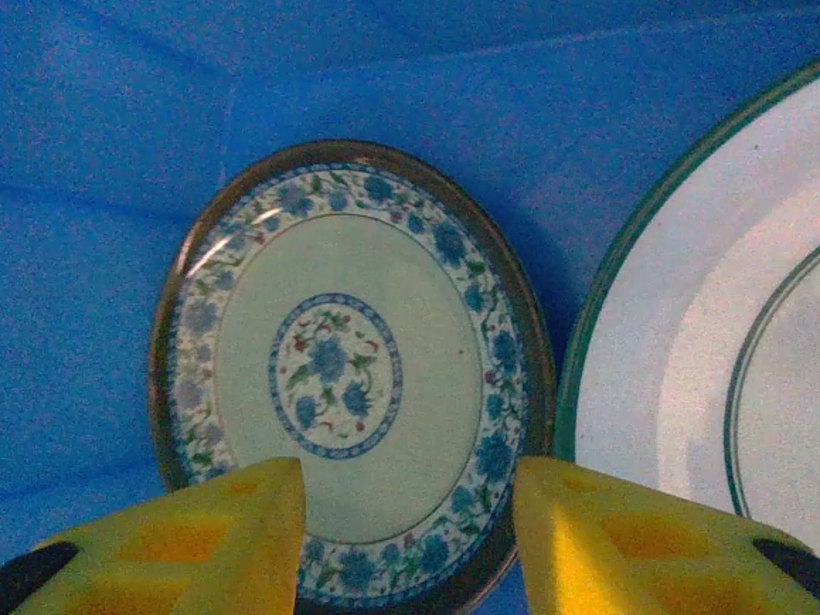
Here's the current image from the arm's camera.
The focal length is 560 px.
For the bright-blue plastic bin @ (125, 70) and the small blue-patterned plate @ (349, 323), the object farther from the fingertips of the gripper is the bright-blue plastic bin.
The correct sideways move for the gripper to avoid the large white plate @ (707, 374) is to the left.
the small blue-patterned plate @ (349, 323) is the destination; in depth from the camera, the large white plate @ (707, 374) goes farther
